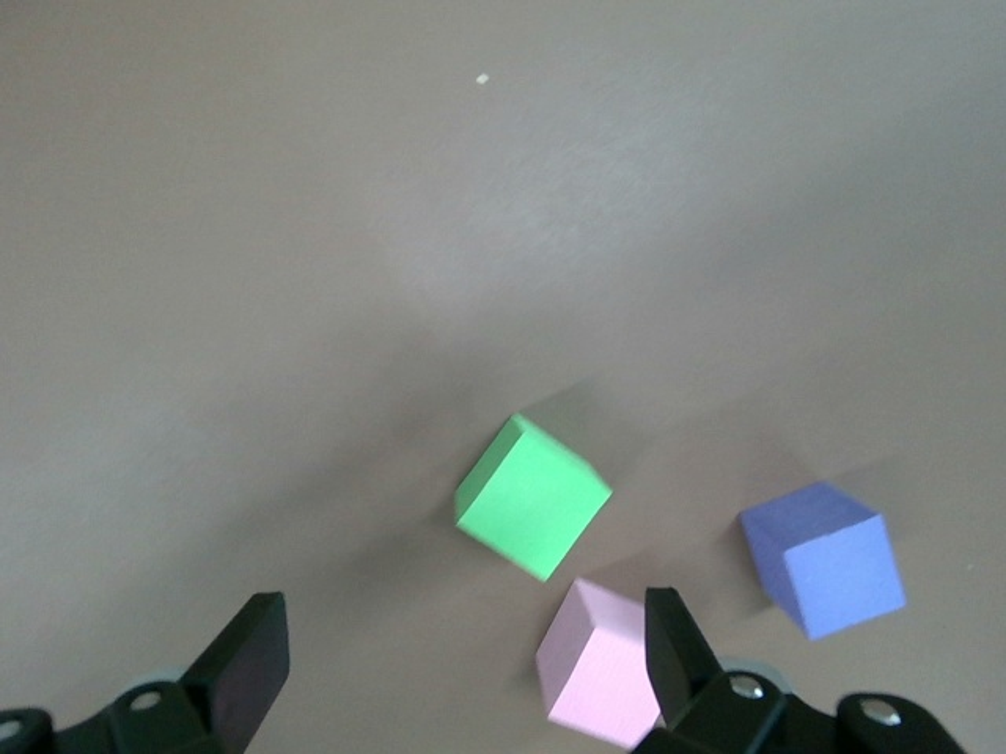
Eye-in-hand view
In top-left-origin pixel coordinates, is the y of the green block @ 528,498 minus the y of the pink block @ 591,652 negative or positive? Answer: negative
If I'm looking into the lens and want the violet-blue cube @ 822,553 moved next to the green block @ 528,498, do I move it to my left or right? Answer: right
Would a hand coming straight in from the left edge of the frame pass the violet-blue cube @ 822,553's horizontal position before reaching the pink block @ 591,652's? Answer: no
